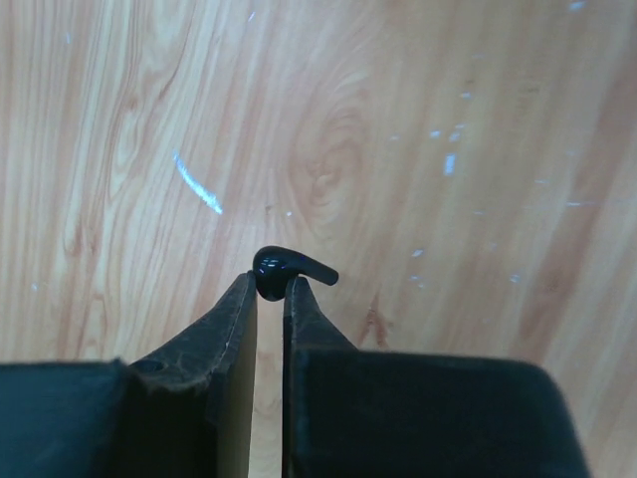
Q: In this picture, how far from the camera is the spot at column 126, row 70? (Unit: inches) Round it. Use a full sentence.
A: The spot at column 126, row 70 lies at roughly 7 in from the camera.
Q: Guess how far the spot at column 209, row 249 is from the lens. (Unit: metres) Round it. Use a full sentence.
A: Along the camera's viewing axis, the spot at column 209, row 249 is 0.19 m out.
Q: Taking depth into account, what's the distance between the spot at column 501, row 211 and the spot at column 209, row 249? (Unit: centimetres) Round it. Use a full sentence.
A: The actual distance between the spot at column 501, row 211 and the spot at column 209, row 249 is close to 12 cm.
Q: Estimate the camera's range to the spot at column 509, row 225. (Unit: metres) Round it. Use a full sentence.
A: Seen from the camera, the spot at column 509, row 225 lies at a depth of 0.18 m.
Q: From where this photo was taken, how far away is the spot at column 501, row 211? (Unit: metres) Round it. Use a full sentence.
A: Seen from the camera, the spot at column 501, row 211 lies at a depth of 0.18 m.
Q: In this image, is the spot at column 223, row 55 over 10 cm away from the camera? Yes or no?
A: Yes
